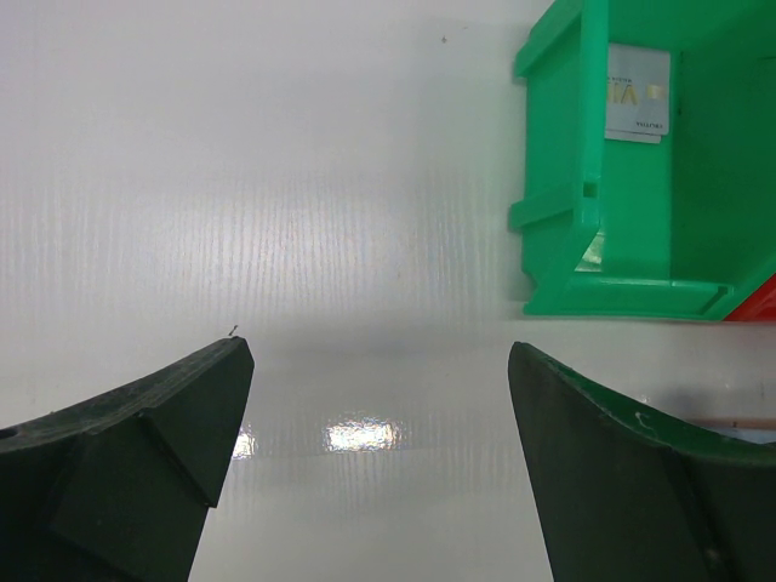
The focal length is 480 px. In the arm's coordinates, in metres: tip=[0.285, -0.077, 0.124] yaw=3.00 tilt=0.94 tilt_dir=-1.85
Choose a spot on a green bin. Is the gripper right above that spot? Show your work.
Green bin: at (637, 229)
Going straight down, the gripper lands at: (349, 332)
Offset right in the image ≈ 0.178 m
Offset up in the image ≈ 0.064 m
Image right, in the arm's axes = (cos(yaw), sin(yaw)) = (cos(3.00), sin(3.00)) = (-0.990, 0.141)
Image up, in the arm's axes = (-sin(yaw), cos(yaw)) = (-0.141, -0.990)
Move = offset right × image right + offset up × image up = 0.178 × (-0.990, 0.141) + 0.064 × (-0.141, -0.990) = (-0.185, -0.038) m
New position = tip + move = (0.285, -0.077) + (-0.185, -0.038) = (0.100, -0.115) m
Distance to move = √((-0.185)² + (-0.038)²) = 0.189 m
Lined up (within 0.02 m)? 0.189 ≥ 0.02, so no
